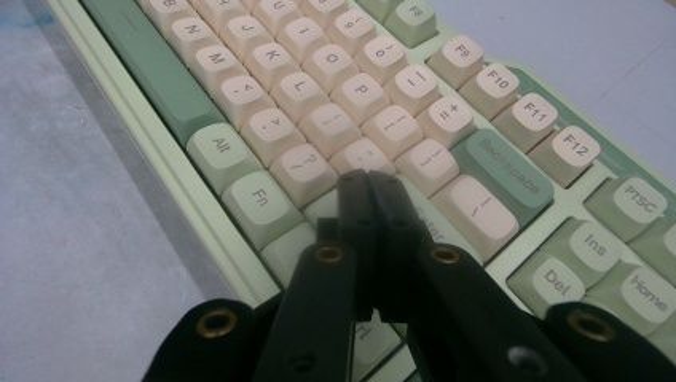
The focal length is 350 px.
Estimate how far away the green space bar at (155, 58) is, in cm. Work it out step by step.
True span ~ 1.7 cm
Edges: (133, 75), (170, 48)
Apparent span = sqrt((170 - 133)**2 + (75 - 48)**2) = 46 px
Distance from the camera = focal length * true span / apparent span = 350 * 1.7 / 46 = 12.9 cm
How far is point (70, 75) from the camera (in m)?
0.15
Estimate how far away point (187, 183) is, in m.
0.11
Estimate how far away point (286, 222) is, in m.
0.11
